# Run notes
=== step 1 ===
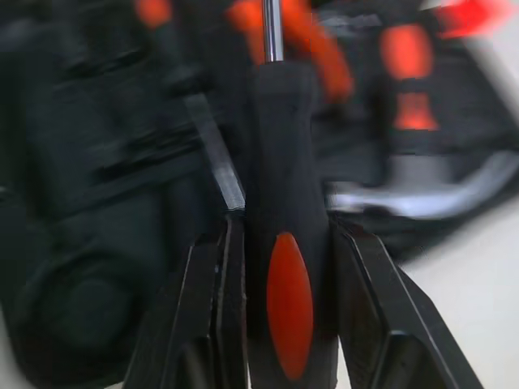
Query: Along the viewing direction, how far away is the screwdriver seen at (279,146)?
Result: 8.2 cm
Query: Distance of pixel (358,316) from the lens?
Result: 6.4 cm
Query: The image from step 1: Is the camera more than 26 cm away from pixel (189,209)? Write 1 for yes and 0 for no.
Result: 0
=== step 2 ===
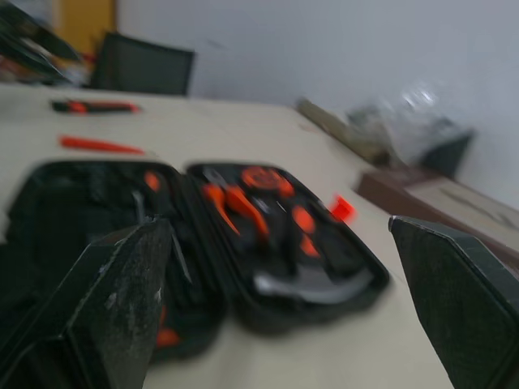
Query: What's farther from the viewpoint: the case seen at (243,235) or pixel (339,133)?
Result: pixel (339,133)
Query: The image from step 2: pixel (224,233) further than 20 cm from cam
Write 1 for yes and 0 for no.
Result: 1
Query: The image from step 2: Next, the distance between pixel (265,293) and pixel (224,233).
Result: 6.8 cm
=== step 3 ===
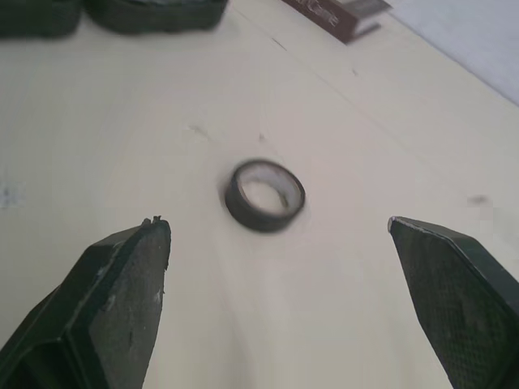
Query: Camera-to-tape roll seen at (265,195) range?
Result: 21.2 cm
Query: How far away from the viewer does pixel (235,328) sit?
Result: 15.5 cm
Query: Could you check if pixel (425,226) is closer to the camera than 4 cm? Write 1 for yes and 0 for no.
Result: 0
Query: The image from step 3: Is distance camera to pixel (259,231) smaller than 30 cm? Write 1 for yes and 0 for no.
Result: 1
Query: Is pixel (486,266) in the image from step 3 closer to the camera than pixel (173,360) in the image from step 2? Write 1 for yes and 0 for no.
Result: 1
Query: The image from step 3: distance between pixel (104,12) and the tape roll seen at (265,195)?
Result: 20.8 cm
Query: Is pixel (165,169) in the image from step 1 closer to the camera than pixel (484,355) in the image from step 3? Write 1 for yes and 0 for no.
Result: 0
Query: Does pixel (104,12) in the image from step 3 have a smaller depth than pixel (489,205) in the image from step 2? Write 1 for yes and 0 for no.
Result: 1
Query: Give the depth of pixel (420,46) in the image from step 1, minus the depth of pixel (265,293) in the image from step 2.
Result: -3.5 cm
